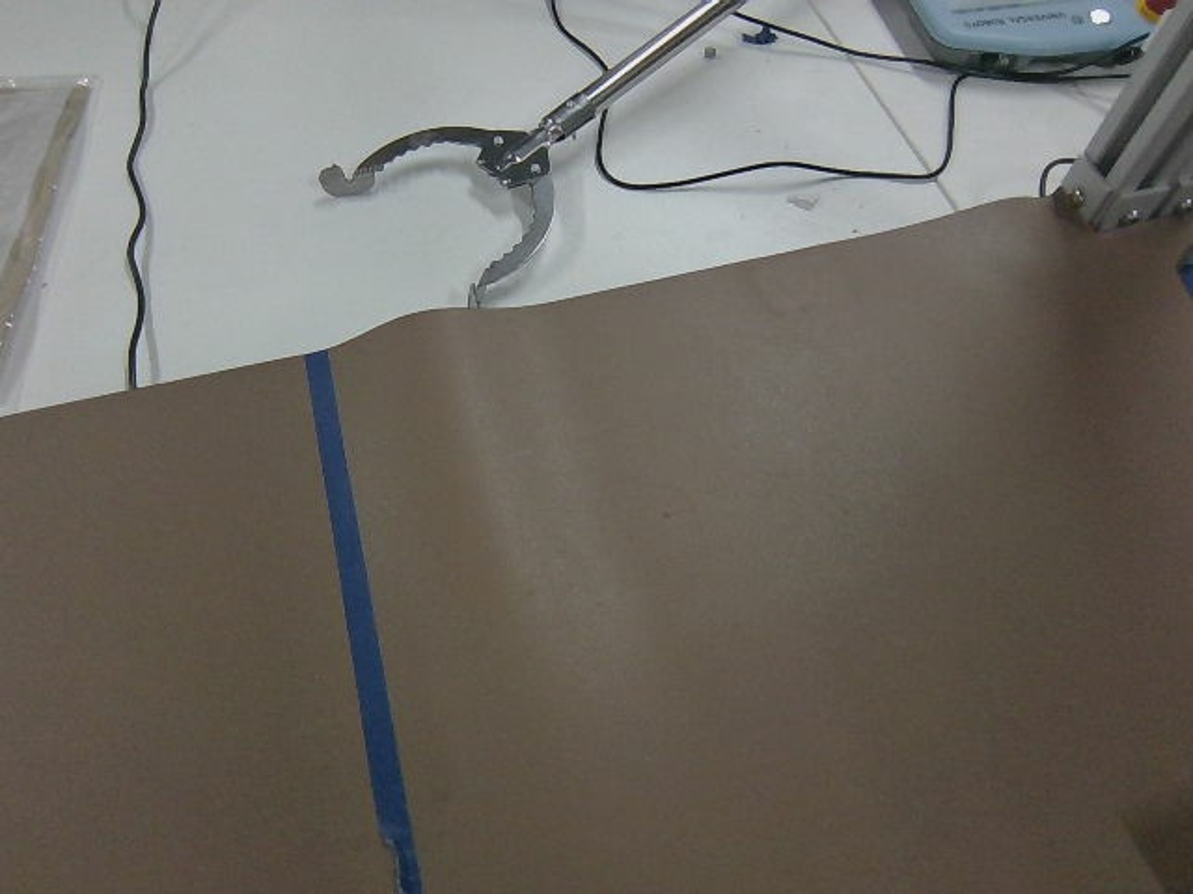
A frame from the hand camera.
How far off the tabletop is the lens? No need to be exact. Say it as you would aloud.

forty-one centimetres

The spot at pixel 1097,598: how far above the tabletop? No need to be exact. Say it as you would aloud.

ten centimetres

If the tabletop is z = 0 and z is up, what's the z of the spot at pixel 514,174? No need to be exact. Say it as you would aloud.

two centimetres

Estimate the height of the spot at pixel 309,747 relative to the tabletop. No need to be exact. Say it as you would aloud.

ten centimetres

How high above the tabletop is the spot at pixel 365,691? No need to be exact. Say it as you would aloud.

ten centimetres

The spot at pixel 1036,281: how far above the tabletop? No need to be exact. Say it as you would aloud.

eleven centimetres

